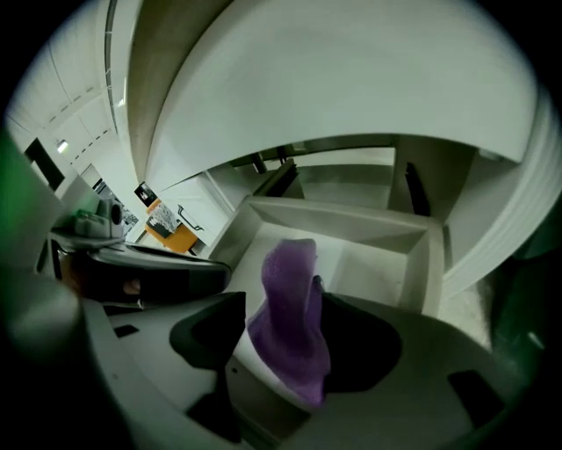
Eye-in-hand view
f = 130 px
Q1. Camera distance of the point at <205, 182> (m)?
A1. It's about 0.175 meters away.

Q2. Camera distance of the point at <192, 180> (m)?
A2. It's about 0.175 meters away.

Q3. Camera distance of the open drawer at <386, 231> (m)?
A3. It's about 0.112 meters away.

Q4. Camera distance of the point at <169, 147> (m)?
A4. It's about 0.135 meters away.

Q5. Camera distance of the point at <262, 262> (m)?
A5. It's about 0.200 meters away.

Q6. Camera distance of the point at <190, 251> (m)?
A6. It's about 1.035 meters away.

